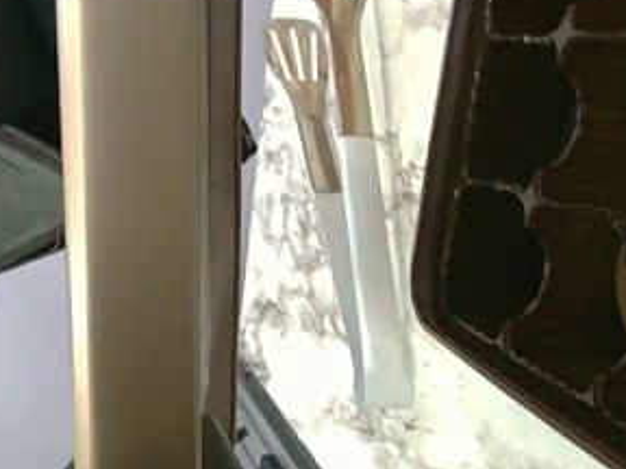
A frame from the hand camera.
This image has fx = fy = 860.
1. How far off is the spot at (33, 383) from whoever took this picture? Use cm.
Approximately 77.9 cm
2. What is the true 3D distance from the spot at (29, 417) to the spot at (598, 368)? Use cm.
Approximately 67.4 cm
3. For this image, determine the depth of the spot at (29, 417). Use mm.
Approximately 784 mm
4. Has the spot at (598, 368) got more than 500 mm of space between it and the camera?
No
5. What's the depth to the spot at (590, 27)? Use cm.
Approximately 23.1 cm
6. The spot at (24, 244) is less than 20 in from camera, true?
Yes
